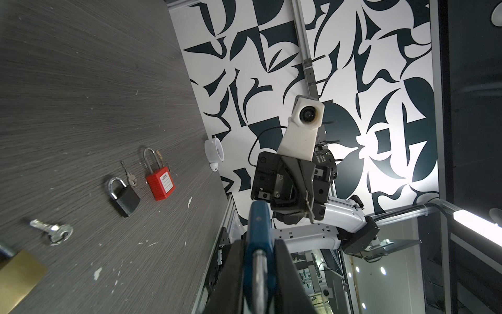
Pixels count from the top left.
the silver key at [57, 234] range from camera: 7 inches.
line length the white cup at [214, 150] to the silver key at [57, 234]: 18 inches.
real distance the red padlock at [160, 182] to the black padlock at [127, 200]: 3 inches.
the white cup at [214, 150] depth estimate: 24 inches.
